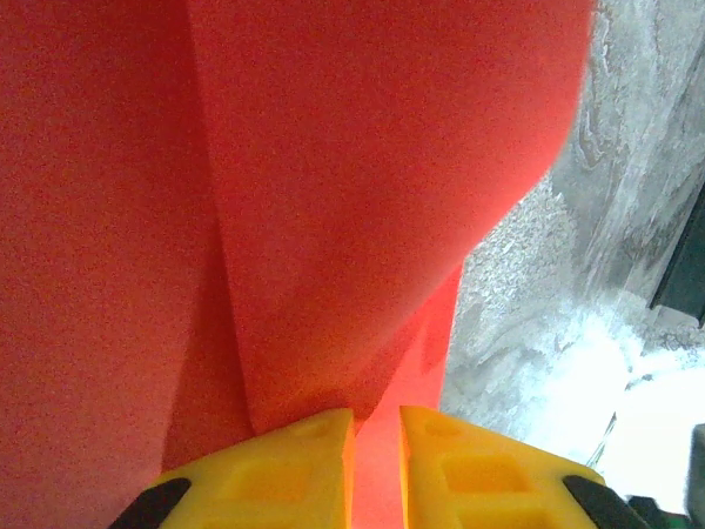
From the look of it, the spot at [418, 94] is 7.5 centimetres from the camera.
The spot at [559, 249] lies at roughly 16.0 centimetres from the camera.
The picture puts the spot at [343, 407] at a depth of 8.9 centimetres.
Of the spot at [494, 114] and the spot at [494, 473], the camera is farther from the spot at [494, 114].
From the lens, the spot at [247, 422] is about 7.7 centimetres away.
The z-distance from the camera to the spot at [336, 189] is 7.2 centimetres.
